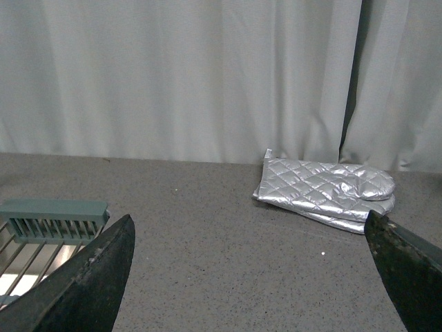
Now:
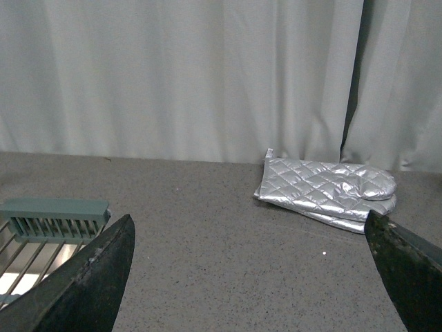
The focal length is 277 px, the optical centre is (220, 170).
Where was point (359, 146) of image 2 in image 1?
[358, 147]
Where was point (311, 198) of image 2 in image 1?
[309, 198]
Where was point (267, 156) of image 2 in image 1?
[266, 157]
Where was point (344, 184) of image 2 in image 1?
[343, 184]
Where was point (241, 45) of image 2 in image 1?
[240, 46]
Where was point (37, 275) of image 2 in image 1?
[36, 276]
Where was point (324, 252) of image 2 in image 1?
[323, 253]
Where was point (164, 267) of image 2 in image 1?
[163, 267]
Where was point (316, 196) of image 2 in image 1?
[315, 196]
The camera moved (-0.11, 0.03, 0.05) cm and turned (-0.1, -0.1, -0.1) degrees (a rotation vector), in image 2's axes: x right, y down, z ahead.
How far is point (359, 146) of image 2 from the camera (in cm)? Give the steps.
In image 1: (358, 147)
Lens distortion: small
With the camera's turn undone = (358, 147) rotated by (0.1, 0.1, 0.1) degrees = (359, 147)
Shift in y = 147 - 146 = 1 px, too small to triangulate
Depth ~ 60.8 cm
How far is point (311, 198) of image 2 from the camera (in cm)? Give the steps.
In image 1: (309, 198)
Lens distortion: small
With the camera's turn undone = (309, 198) rotated by (0.1, 0.1, 0.1) degrees = (309, 198)
Shift in x = 309 - 311 = -2 px, too small to triangulate
Depth ~ 49.7 cm
